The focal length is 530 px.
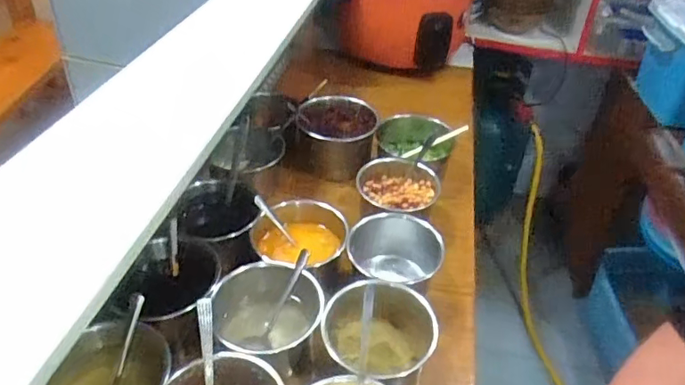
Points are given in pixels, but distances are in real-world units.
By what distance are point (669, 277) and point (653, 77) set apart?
2.221 ft

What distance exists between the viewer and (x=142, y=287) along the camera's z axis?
70.2cm

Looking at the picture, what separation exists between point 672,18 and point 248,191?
3.383 feet

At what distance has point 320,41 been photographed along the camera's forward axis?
1.169 meters

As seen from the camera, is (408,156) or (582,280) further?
(582,280)

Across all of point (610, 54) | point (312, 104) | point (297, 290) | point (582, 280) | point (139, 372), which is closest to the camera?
point (139, 372)

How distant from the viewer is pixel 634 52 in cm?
133.6

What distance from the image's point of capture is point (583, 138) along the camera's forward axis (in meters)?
1.797

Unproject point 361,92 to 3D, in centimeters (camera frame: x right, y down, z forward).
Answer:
(4.5, -23.7, 123.1)

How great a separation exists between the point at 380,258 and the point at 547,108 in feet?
3.504

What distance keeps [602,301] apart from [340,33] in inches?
47.04

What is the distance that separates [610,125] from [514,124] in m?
0.386

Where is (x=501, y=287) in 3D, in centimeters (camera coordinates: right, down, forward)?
(51.5, 30.5, 167.7)

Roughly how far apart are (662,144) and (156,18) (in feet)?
4.797

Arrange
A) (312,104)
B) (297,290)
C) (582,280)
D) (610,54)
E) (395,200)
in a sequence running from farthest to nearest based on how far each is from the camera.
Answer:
(582,280)
(610,54)
(312,104)
(395,200)
(297,290)

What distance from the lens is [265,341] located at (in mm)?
675

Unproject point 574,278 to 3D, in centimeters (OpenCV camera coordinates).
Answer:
(76.2, 28.1, 168.3)

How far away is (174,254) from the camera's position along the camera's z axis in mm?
710

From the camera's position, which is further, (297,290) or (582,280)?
(582,280)

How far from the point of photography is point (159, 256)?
707mm

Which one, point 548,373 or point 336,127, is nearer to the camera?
point 336,127

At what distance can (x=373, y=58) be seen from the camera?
124.4 centimetres

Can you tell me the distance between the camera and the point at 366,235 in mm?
787
